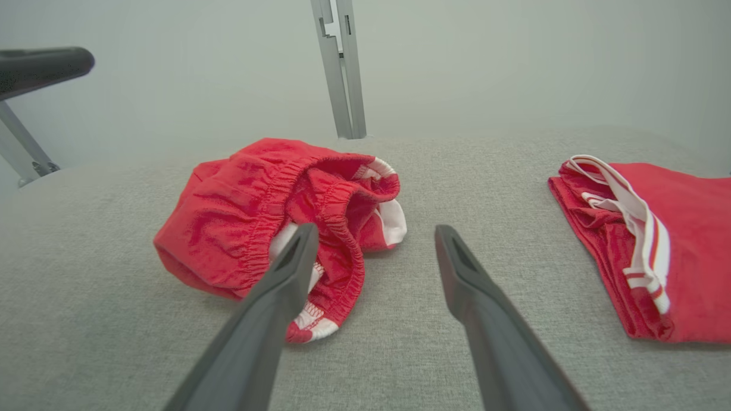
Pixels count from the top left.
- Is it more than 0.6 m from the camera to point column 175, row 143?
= yes
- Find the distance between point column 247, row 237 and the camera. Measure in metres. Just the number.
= 0.183
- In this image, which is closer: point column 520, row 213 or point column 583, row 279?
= point column 583, row 279
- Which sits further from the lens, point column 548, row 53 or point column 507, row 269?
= point column 548, row 53
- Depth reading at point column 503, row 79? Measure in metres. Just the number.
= 0.636
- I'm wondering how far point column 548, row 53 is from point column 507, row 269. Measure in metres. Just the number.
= 0.585
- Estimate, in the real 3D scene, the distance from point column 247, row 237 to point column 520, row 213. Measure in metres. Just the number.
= 0.230
